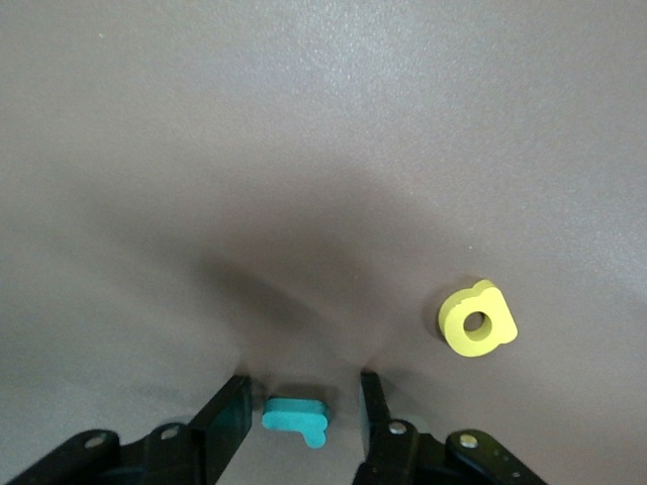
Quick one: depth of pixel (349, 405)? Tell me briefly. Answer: Close to 154 millimetres.
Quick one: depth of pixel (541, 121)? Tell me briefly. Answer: Close to 128 millimetres.
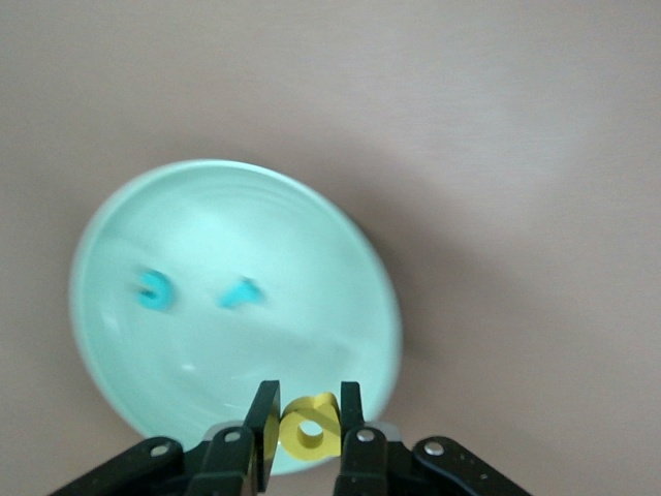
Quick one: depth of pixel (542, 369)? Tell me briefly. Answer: Close to 237 millimetres.
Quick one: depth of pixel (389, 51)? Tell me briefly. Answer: Close to 208 millimetres.
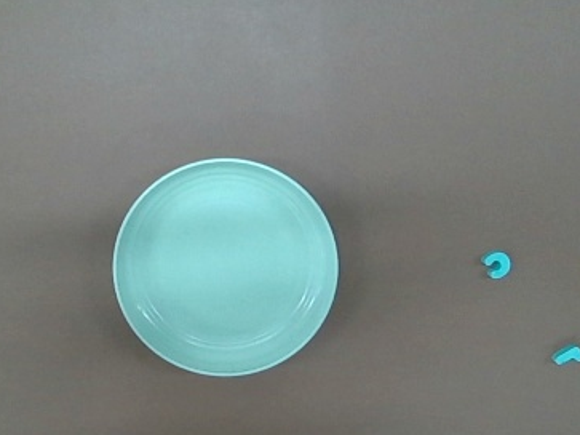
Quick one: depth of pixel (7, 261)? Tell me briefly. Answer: Close to 540 millimetres.
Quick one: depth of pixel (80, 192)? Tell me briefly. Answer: Close to 537 millimetres.
